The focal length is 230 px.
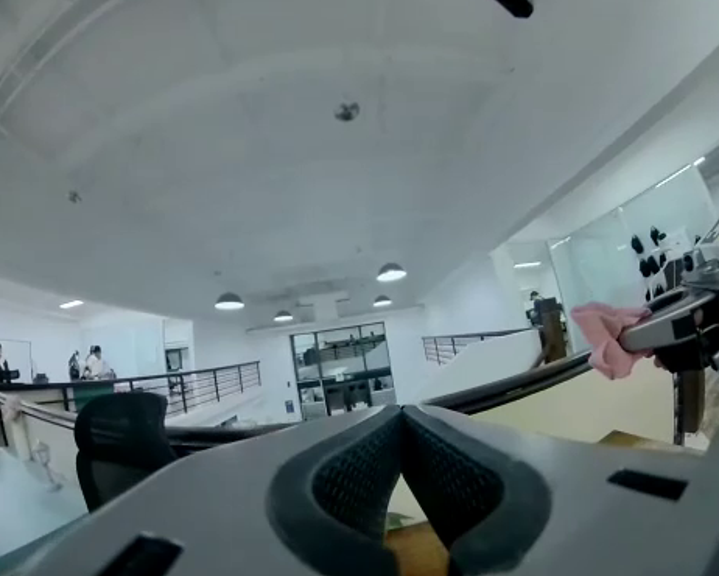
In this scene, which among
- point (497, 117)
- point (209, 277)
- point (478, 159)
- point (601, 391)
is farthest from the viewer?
point (209, 277)

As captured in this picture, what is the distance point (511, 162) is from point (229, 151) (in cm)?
332.8

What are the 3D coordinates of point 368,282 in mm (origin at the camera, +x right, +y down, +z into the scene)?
(216, -142, 6068)

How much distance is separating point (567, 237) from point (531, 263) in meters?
1.001

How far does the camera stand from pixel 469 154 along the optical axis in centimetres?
288.9

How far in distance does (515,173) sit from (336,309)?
17.474ft

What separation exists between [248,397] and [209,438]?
5896 millimetres

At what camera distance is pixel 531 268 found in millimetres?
3631

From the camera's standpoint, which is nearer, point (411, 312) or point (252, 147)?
point (252, 147)

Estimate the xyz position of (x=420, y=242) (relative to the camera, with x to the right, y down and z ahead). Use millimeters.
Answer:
(1295, -993, 4848)

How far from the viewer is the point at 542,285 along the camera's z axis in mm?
3564

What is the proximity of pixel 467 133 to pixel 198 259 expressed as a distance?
5.133m

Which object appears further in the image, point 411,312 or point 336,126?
point 411,312

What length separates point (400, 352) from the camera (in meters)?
5.863

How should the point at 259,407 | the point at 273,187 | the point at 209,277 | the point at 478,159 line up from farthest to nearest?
the point at 259,407 → the point at 209,277 → the point at 273,187 → the point at 478,159

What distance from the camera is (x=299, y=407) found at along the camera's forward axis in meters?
6.204

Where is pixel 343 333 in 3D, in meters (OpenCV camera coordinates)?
(-0.473, 1.290, 6.591)

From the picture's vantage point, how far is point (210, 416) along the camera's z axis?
4199 mm

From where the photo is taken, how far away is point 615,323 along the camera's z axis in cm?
13.6

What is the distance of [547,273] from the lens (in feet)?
11.544

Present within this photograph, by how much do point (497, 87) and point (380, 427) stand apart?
3412 mm

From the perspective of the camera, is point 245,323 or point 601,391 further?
point 245,323

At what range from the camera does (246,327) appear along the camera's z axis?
627.5 cm
